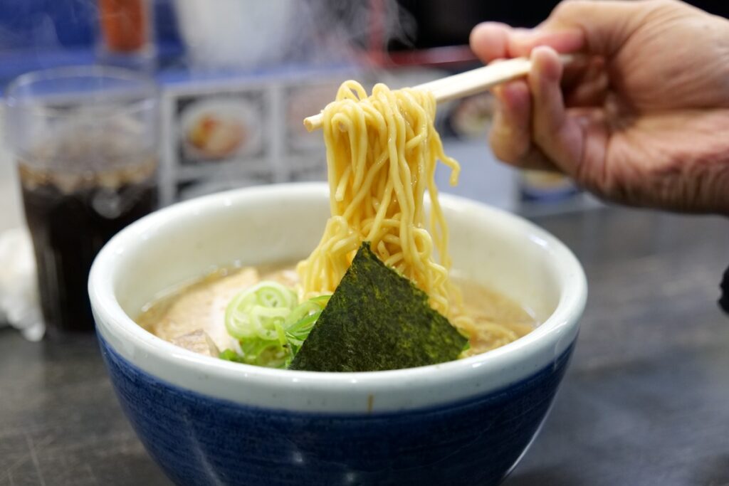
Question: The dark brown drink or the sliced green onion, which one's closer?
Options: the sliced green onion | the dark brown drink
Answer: the sliced green onion

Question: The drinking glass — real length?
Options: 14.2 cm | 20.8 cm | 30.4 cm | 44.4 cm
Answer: 14.2 cm

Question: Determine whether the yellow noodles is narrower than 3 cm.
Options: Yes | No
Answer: No

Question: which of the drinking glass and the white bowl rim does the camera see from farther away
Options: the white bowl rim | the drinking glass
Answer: the drinking glass

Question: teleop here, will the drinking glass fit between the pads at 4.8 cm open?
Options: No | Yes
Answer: No

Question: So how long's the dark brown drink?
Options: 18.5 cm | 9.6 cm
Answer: 9.6 cm

